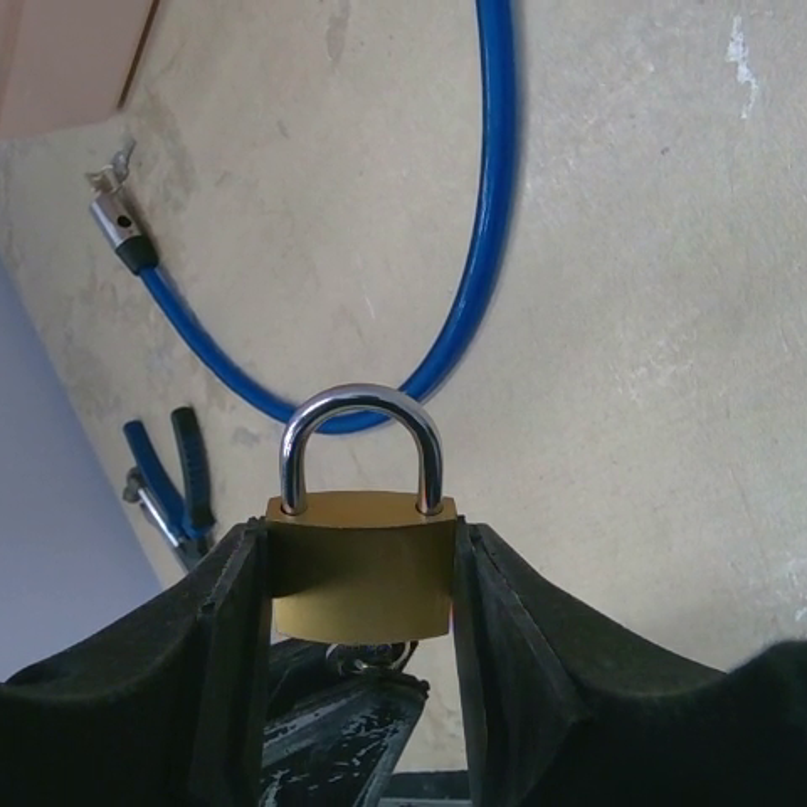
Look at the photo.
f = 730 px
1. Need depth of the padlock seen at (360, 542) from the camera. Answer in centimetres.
15 centimetres from the camera.
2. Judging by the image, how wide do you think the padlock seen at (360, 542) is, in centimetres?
About 4 centimetres across.
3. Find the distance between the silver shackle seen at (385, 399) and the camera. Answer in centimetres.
15 centimetres.
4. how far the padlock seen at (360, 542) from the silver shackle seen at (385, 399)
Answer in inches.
Roughly 1 inch.
